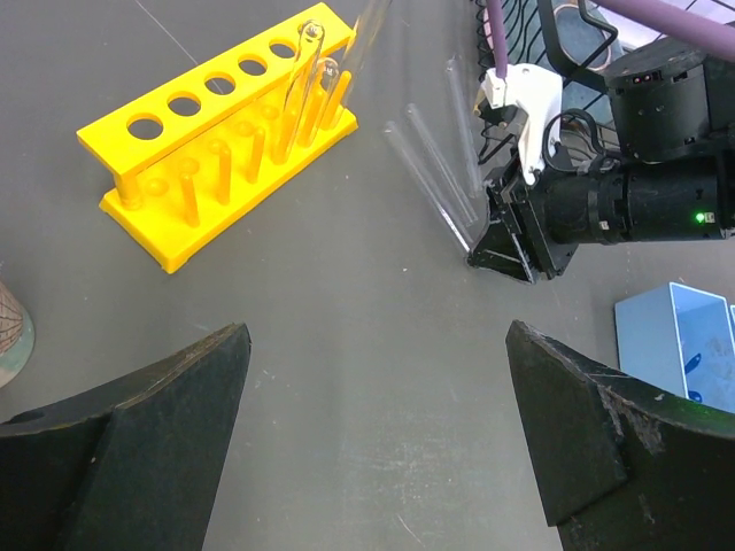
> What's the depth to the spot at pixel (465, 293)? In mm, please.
434 mm
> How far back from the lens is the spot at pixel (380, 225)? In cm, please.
42.8 cm
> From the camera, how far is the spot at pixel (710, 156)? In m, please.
0.251 m
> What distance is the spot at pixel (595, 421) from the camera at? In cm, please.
8.8 cm
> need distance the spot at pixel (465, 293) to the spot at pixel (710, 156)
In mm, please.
226 mm
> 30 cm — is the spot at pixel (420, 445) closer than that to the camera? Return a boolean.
false
